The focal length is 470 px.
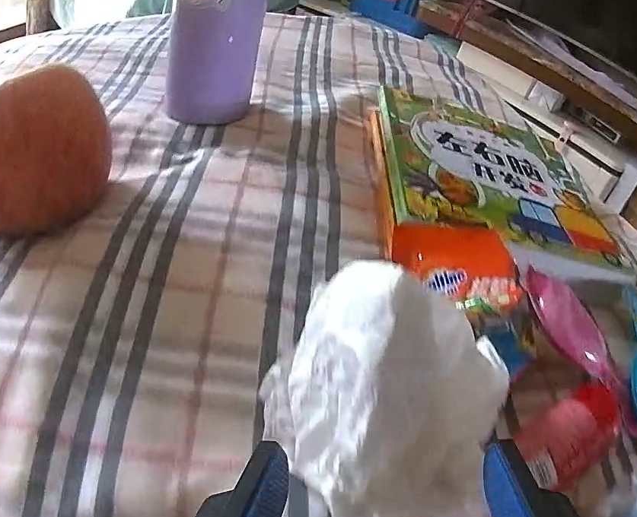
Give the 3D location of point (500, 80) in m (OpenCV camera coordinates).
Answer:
(0.470, -0.501, 1.164)

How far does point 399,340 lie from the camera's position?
0.122 meters

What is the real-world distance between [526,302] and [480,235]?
0.043m

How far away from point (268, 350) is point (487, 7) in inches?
57.66

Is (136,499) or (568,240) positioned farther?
(568,240)

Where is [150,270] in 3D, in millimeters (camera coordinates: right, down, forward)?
(-84, 4, 228)

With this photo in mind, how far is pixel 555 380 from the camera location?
0.216m

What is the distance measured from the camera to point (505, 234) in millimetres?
258

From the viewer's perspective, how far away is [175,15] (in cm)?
28.9

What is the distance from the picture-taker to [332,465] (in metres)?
0.126

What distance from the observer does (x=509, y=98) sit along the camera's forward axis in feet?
3.719

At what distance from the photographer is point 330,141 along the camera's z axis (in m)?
0.341

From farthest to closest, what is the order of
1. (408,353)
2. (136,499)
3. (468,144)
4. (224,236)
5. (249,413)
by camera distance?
(468,144) > (224,236) > (249,413) > (136,499) > (408,353)

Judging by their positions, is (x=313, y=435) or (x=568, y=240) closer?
(x=313, y=435)

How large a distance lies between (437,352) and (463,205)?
6.33 inches

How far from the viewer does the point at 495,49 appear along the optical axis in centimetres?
112.2

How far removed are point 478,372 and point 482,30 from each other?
50.12 inches
